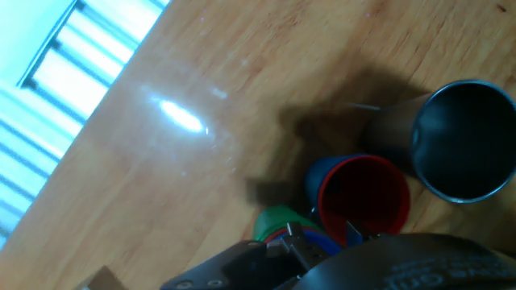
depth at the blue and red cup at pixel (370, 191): 14 in
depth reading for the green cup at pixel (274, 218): 13 in
